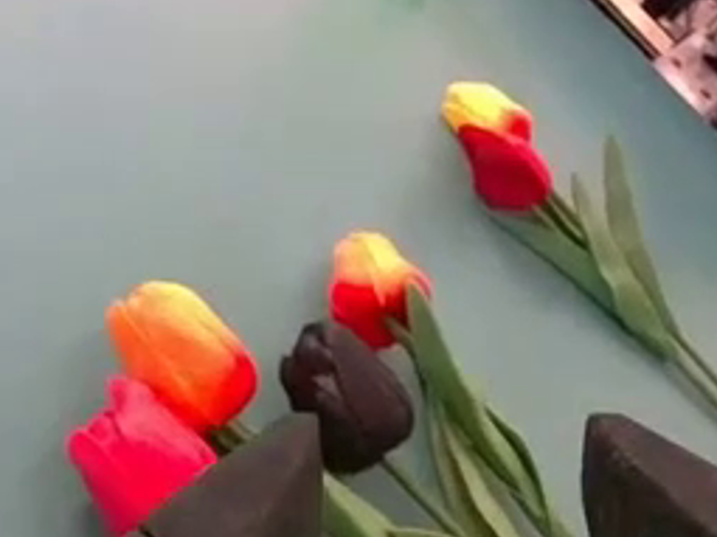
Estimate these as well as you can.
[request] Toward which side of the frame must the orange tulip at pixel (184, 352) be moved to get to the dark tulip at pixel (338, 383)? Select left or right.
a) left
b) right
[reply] b
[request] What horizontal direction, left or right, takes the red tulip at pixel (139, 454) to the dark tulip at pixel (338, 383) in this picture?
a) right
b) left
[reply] a
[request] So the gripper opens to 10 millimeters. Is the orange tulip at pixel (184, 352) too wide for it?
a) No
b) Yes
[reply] b
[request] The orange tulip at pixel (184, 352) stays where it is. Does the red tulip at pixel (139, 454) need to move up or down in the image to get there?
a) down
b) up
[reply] b
